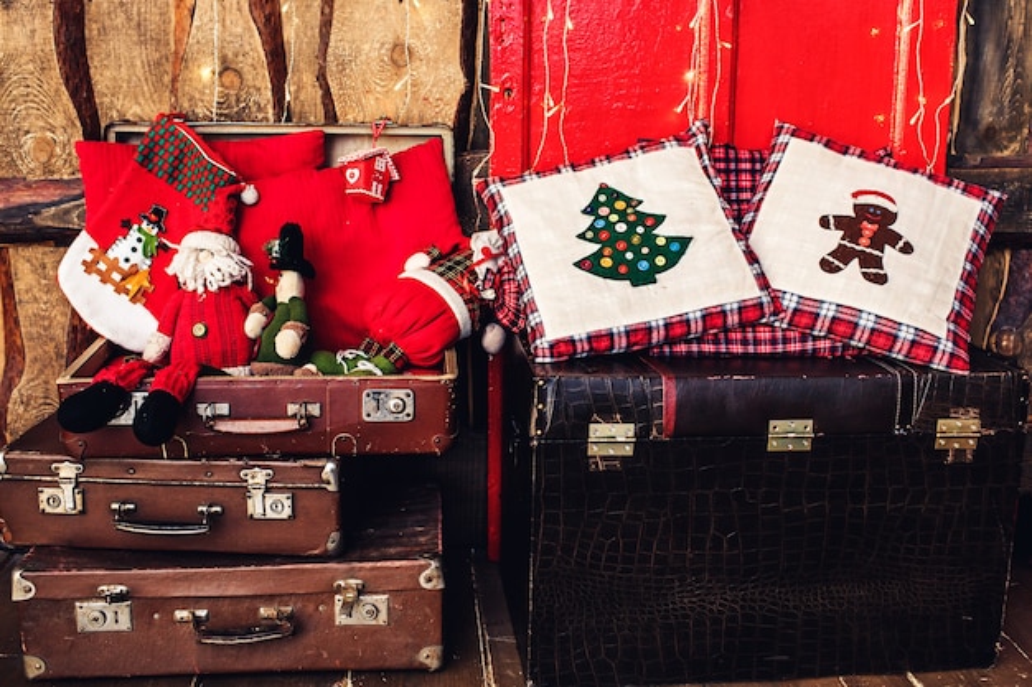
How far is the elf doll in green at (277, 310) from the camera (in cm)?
196.8
